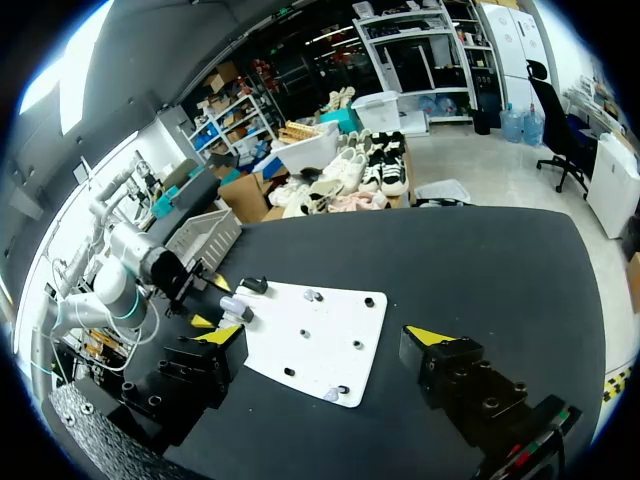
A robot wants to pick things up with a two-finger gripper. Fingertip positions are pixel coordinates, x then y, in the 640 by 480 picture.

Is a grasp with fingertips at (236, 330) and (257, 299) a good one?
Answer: Yes

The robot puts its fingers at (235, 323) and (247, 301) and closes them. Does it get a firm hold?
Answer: Yes

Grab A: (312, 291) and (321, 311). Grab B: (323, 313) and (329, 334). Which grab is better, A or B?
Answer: A

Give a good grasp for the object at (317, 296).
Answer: [[300, 310], [332, 287]]

